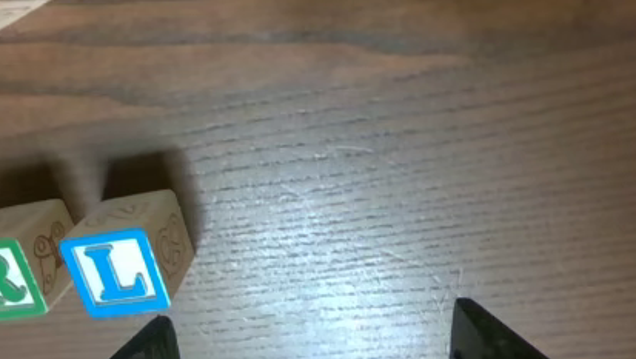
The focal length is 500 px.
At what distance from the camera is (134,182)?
17.9 cm

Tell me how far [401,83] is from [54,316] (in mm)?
168

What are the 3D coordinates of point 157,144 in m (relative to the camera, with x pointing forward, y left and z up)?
(0.173, 0.056, 0.012)

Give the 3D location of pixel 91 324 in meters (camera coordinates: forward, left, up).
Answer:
(0.205, 0.094, -0.060)

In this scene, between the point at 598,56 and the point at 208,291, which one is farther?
the point at 208,291

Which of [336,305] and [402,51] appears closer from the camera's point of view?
[402,51]

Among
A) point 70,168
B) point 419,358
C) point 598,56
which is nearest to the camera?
point 598,56

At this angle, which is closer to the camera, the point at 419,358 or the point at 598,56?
the point at 598,56

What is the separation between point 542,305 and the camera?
19.0cm

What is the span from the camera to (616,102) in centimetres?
16.0

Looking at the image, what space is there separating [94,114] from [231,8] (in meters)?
0.061

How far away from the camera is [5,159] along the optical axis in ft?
0.585

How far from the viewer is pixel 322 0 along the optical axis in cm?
15.2

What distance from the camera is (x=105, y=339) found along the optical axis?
0.208 meters

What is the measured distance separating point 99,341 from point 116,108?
10.3 cm

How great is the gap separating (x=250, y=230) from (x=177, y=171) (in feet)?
0.111

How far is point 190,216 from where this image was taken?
0.183 m

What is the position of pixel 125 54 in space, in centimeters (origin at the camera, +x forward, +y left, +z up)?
(16.2, 6.4, 4.1)

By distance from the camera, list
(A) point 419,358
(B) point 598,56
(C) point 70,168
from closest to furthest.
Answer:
(B) point 598,56 < (C) point 70,168 < (A) point 419,358

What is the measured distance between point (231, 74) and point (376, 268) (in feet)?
0.288

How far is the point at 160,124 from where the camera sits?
170 mm

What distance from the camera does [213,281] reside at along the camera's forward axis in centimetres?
19.4

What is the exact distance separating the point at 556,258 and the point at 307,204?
9.2cm
